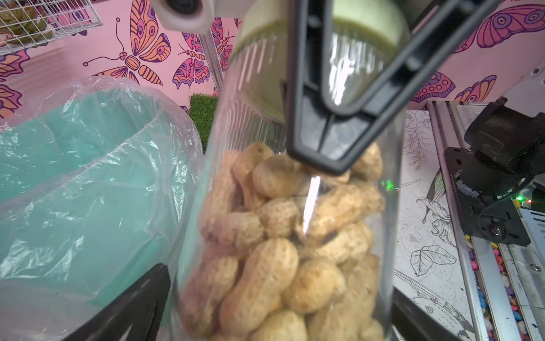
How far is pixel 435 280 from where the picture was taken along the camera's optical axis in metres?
0.276

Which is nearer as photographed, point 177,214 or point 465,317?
point 177,214

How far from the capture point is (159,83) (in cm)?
60.9

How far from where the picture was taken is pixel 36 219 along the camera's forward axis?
0.115m

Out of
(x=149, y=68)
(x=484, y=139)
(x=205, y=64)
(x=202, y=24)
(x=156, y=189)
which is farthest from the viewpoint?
(x=205, y=64)

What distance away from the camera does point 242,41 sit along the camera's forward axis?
2.79 inches

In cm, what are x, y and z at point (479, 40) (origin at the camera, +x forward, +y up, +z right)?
(45.5, 28.1, 51.5)

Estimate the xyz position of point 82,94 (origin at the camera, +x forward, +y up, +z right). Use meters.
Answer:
(0.267, 0.094, -0.253)

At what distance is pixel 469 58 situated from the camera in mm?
480

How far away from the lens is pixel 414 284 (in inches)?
10.94

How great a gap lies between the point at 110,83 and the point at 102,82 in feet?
0.037

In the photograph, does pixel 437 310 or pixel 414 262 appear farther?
pixel 414 262

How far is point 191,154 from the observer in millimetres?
216

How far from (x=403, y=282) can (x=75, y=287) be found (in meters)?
0.373

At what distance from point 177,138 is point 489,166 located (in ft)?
1.539

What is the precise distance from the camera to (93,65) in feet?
1.518

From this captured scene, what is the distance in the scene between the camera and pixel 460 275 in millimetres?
275

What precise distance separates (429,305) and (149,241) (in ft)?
1.180

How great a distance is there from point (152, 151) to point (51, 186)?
64 mm

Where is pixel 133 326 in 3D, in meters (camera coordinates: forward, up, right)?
(0.069, -0.054, -0.047)

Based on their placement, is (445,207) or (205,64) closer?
(445,207)

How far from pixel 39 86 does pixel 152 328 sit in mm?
564

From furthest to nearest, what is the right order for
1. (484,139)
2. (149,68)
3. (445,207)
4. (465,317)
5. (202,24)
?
(149,68), (445,207), (484,139), (465,317), (202,24)
